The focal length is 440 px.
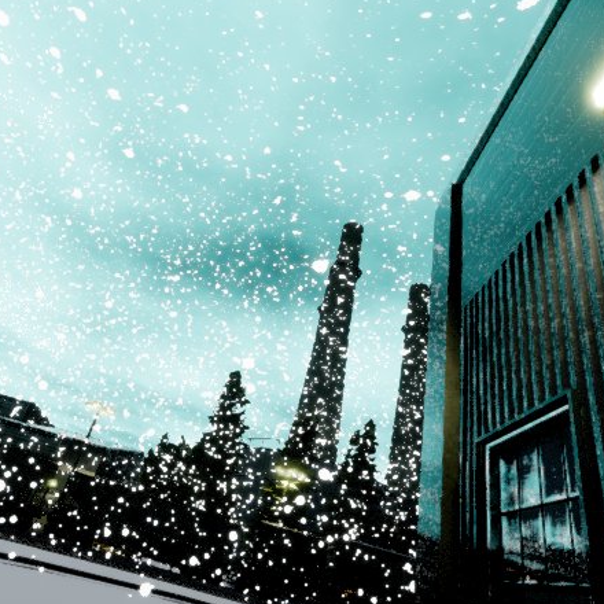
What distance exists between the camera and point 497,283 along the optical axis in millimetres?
5448

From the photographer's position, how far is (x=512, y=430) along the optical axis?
4393mm

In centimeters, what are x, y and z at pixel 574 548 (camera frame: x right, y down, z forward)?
(194, 179, 341)

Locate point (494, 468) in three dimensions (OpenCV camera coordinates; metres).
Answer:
(1.92, 1.70, 4.70)

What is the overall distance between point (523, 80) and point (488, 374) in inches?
155

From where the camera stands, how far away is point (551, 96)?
17.4ft

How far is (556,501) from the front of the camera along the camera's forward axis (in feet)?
12.2

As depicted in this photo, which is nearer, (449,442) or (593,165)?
(593,165)

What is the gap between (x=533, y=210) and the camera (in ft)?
16.5

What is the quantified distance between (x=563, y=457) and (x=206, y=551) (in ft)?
104

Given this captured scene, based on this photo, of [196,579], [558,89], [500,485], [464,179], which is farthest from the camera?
[196,579]

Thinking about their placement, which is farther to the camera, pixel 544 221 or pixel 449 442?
pixel 449 442

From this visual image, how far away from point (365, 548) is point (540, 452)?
28.6 metres

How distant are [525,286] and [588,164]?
1.21 meters

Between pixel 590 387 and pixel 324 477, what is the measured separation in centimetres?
266

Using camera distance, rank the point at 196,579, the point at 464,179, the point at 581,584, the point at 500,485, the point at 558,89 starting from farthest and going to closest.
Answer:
the point at 196,579
the point at 464,179
the point at 558,89
the point at 500,485
the point at 581,584

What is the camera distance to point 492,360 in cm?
509

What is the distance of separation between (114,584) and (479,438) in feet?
58.3

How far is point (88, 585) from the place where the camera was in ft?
46.9

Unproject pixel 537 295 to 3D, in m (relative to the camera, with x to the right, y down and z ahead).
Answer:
(2.20, -0.05, 4.51)

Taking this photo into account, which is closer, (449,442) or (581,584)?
(581,584)

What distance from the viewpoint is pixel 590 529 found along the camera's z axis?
120 inches

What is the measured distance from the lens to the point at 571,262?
4.09m
